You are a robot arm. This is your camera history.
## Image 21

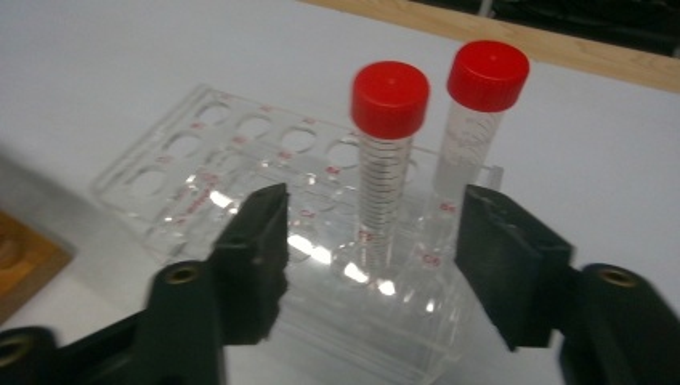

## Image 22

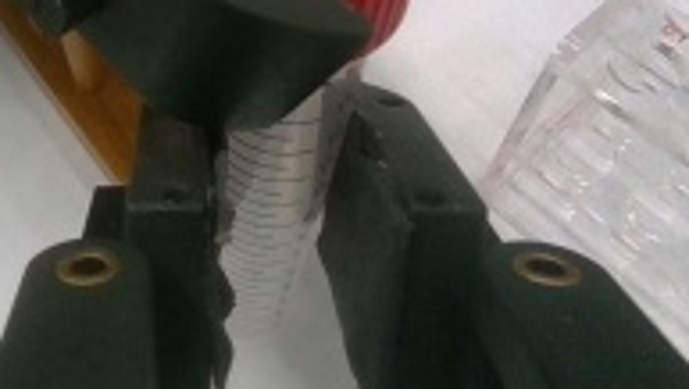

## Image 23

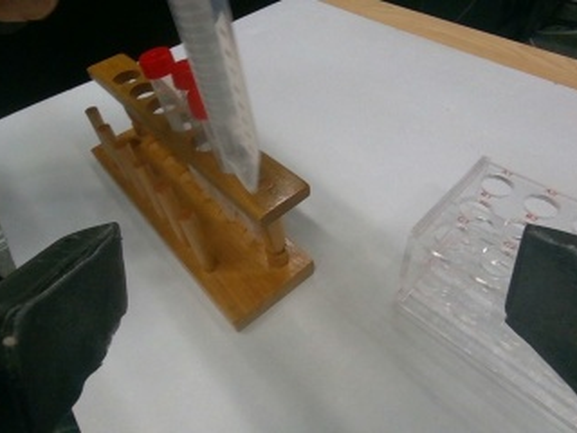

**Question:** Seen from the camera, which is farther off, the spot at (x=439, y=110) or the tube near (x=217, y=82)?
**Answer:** the spot at (x=439, y=110)

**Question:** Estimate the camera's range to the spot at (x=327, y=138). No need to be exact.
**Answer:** 374 millimetres

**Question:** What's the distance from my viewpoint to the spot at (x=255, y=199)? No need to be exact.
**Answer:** 210 millimetres

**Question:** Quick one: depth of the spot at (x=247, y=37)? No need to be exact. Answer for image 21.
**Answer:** 349 millimetres

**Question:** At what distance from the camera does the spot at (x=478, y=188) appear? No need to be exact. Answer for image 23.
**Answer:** 222 millimetres

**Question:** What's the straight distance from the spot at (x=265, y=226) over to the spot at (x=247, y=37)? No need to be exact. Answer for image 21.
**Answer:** 327 millimetres

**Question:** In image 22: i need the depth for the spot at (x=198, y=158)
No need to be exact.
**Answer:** 83 millimetres

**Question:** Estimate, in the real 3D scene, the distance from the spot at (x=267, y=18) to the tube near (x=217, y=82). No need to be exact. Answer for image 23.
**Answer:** 506 millimetres

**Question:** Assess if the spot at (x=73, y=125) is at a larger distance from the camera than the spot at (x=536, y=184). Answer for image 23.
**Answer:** yes

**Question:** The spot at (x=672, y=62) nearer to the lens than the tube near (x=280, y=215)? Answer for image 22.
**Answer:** no

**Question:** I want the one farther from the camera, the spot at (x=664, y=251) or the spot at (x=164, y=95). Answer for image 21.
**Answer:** the spot at (x=164, y=95)

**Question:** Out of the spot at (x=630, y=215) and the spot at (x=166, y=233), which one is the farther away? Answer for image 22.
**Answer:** the spot at (x=630, y=215)

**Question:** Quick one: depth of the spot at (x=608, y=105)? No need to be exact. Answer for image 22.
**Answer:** 189 millimetres

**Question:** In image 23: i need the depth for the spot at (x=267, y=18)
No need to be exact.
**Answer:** 569 millimetres

